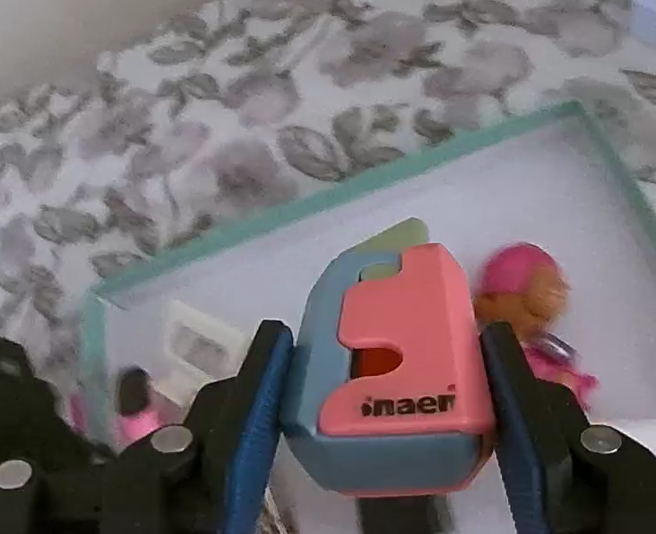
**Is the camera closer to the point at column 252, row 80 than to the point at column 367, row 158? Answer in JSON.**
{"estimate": false}

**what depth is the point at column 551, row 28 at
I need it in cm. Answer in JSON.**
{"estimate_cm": 29.9}

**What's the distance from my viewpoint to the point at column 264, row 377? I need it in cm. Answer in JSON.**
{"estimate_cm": 10.4}

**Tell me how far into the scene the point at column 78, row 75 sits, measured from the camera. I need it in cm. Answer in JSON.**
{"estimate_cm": 45.9}

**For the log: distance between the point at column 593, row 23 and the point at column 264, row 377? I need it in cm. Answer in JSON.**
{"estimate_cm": 30.8}

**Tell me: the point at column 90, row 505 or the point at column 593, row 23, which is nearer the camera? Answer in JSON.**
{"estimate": "point at column 90, row 505"}

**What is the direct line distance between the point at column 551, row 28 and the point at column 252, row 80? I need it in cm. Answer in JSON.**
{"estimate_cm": 20.5}

